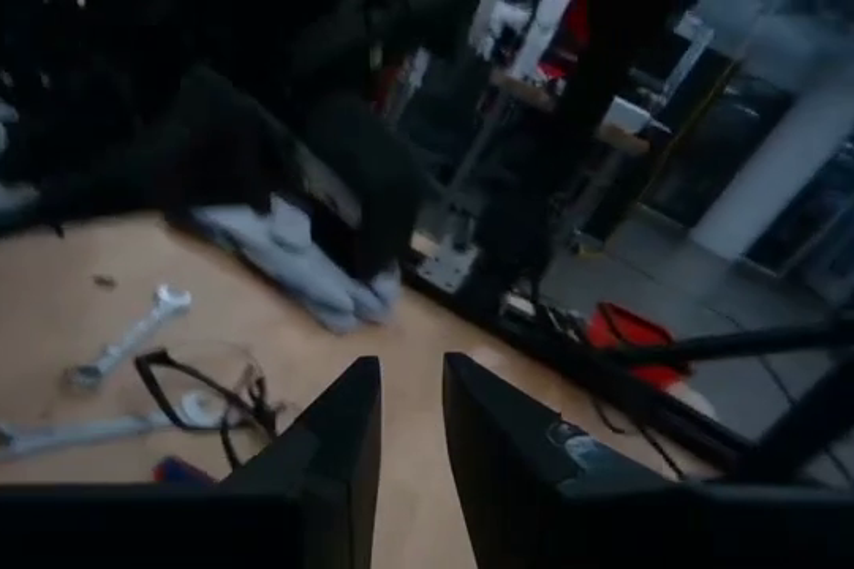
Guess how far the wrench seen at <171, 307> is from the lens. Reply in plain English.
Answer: The wrench seen at <171, 307> lies at roughly 42.6 centimeters from the camera.
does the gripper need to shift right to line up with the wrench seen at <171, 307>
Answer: no
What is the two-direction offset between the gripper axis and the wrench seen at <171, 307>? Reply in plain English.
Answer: In the end effector's frame, pointing the fingers straight at the wrench seen at <171, 307> calls for a shift of 17.1 centimeters left and 10.4 centimeters down.
